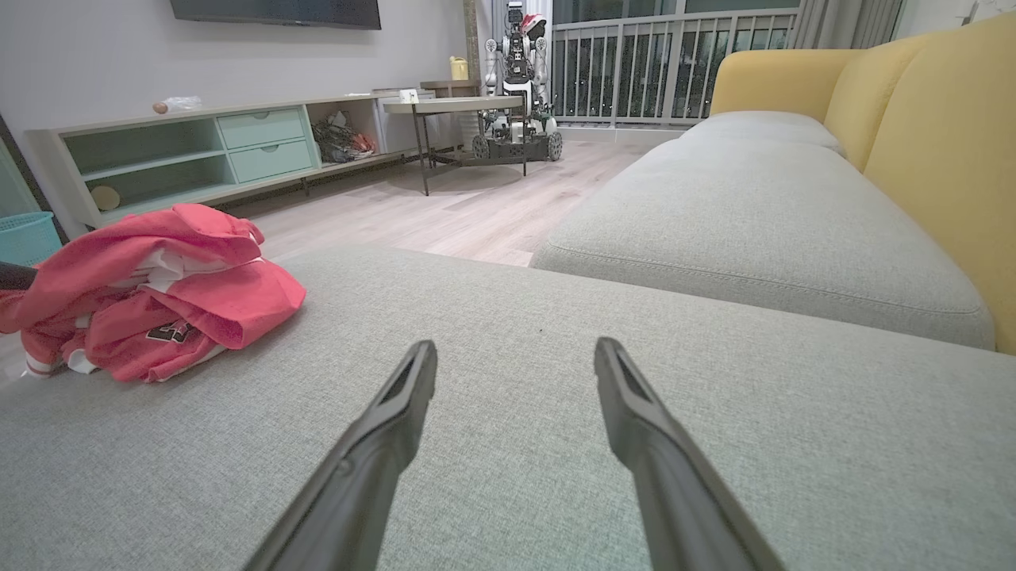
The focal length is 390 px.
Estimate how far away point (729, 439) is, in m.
0.189
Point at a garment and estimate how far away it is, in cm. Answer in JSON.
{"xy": [156, 294], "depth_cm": 25.8}
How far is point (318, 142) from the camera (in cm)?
232.5
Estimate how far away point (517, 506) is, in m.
0.167
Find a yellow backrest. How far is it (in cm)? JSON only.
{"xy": [940, 167], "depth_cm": 64.7}
